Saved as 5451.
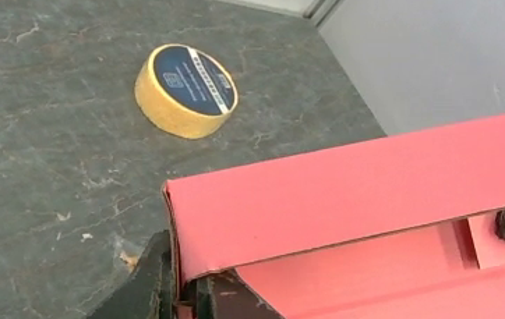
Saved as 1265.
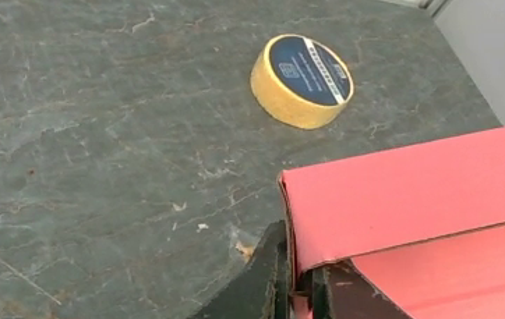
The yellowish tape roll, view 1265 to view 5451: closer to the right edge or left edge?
left edge
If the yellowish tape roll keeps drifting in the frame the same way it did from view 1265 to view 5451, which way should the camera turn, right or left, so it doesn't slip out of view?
left
